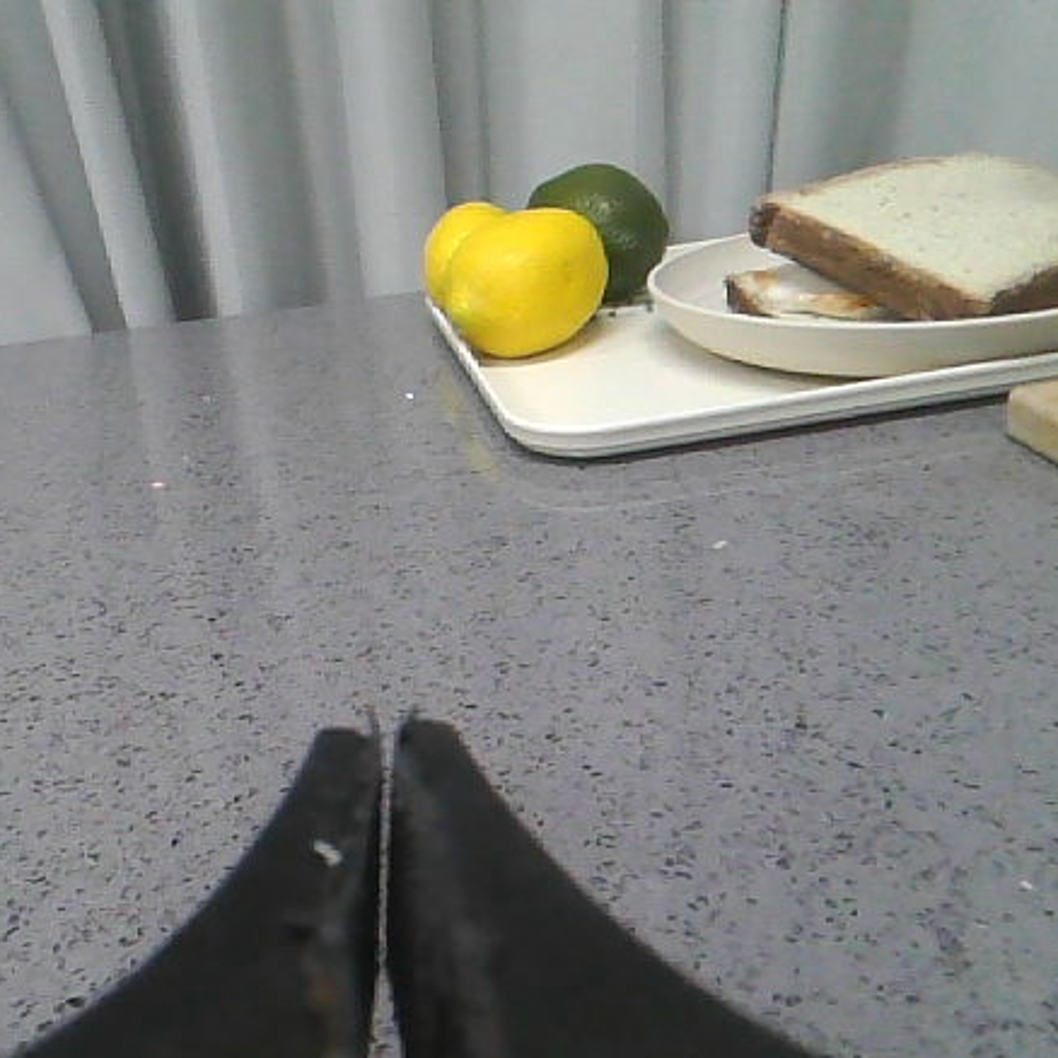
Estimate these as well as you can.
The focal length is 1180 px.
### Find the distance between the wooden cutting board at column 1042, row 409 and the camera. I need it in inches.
Around 14.7 inches

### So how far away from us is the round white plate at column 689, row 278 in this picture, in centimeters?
Around 55.7 centimeters

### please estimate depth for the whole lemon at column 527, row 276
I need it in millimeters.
Around 507 millimeters

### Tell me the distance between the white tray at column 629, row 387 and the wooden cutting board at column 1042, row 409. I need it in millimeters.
Around 153 millimeters

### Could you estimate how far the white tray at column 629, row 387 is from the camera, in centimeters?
Around 48.4 centimeters

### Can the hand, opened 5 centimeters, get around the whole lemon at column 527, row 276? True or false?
False

